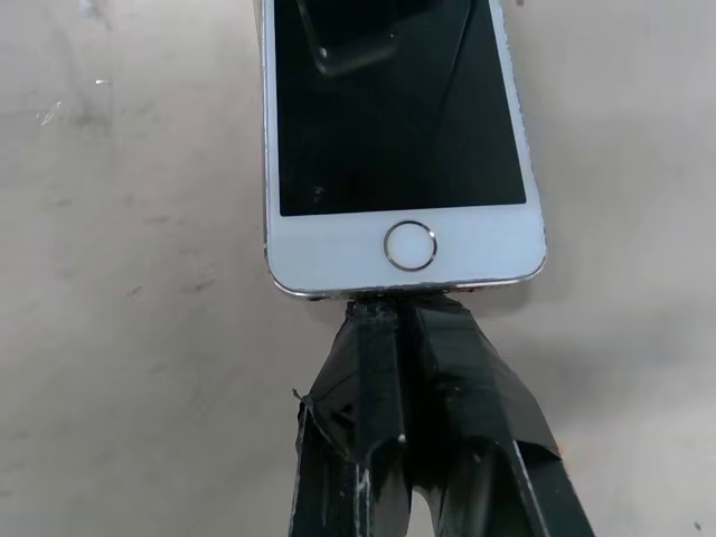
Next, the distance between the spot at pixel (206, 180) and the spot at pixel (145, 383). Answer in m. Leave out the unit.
0.049

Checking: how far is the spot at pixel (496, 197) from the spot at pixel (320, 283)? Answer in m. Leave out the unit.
0.041

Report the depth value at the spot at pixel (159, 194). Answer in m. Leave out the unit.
0.106

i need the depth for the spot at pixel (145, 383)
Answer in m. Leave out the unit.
0.098

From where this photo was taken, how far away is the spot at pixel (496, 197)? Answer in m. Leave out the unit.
0.093

